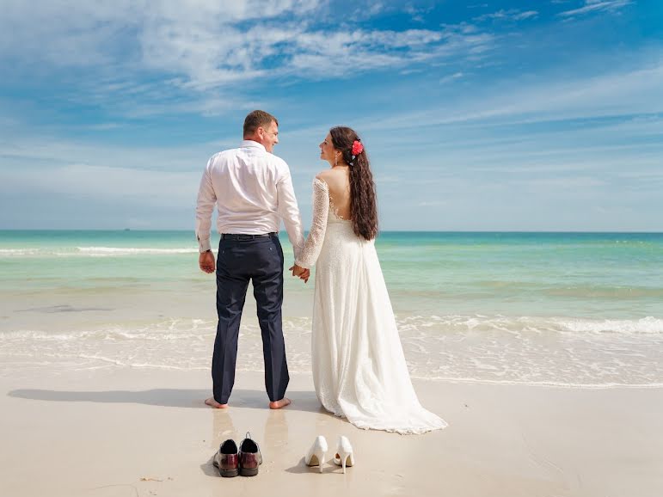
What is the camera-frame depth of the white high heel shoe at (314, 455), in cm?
312.9
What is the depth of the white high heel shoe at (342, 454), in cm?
311.5
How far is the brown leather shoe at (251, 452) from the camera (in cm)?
308.8
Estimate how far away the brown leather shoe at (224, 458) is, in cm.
307.6
